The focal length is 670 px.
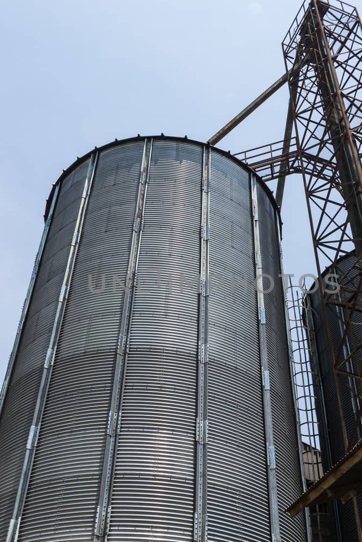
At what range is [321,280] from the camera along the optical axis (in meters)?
24.3

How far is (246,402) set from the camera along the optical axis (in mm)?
18181

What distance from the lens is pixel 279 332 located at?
22.0m

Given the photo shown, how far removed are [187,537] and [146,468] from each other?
1.84 metres

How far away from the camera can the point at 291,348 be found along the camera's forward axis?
23.1 metres

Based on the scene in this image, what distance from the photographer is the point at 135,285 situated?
63.7 feet

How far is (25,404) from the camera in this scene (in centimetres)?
1807

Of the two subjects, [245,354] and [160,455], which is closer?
[160,455]

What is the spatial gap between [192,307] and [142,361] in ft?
8.08

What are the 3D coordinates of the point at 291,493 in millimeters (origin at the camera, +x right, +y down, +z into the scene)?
(2967, 5985, 17779)

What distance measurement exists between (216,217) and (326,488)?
10800 millimetres

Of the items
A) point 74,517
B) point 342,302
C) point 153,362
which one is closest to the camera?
point 74,517

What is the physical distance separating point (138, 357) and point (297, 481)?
230 inches

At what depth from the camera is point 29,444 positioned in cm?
1660

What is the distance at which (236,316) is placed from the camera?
65.6 ft

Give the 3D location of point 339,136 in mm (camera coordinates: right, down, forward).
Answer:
(6513, -5504, 27186)

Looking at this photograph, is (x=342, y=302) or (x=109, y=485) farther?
(x=342, y=302)

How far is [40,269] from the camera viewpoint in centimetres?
2295

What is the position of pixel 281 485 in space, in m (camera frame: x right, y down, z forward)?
(2.66, 5.65, 17.39)

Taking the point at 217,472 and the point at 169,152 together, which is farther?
the point at 169,152

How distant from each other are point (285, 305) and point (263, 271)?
63.3 inches

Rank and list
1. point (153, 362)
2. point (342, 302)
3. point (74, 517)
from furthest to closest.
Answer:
point (342, 302) > point (153, 362) > point (74, 517)

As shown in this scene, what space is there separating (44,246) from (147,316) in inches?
271
